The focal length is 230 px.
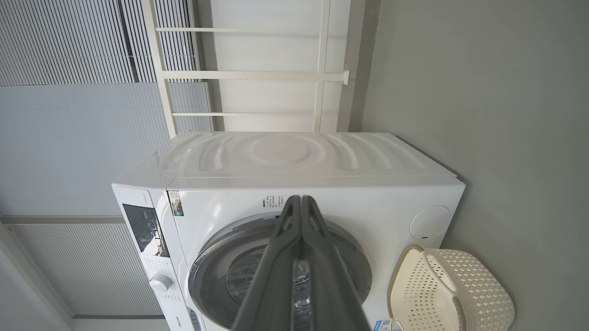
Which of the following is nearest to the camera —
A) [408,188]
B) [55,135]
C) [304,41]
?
[408,188]

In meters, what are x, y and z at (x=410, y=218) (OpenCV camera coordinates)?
(0.271, 0.126, 0.519)

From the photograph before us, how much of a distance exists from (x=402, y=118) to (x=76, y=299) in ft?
9.714

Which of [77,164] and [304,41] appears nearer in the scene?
[304,41]

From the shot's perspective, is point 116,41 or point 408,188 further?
point 116,41

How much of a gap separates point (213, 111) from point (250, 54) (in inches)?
13.95

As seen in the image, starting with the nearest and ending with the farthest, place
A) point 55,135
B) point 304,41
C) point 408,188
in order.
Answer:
point 408,188 → point 304,41 → point 55,135

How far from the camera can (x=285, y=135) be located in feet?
2.363

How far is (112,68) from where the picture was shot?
1170 mm

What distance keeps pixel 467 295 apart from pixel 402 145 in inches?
15.81

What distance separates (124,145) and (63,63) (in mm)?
518

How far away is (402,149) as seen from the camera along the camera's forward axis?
2.086ft

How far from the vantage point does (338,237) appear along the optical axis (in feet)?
1.554

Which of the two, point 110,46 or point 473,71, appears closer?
point 473,71

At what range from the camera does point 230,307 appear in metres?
0.593

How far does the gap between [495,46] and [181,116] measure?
1278 millimetres

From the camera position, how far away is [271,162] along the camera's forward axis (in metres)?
0.557

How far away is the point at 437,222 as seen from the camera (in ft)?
1.742

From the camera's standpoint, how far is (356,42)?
3.384 feet

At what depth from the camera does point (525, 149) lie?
0.383 metres

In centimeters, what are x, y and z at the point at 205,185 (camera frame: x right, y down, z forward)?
(-18.4, 4.6, 47.1)

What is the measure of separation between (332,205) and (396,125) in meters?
0.513

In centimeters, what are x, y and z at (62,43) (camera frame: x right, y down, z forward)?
(-120.7, -62.9, 109.9)
